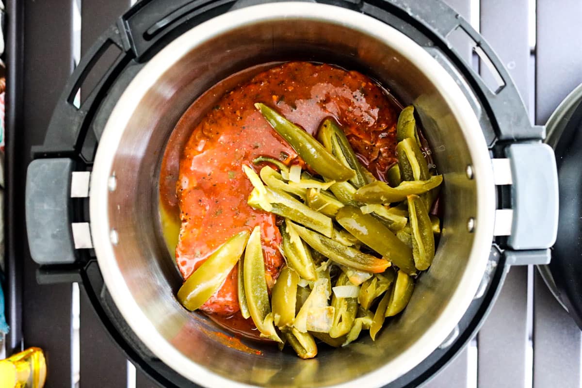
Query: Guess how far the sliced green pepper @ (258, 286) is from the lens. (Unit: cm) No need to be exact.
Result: 48 cm
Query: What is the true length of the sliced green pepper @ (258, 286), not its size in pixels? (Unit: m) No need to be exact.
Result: 0.08 m
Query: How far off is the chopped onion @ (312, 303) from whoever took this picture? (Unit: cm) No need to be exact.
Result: 47 cm
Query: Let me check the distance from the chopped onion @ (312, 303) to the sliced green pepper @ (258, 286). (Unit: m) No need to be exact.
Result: 0.04 m
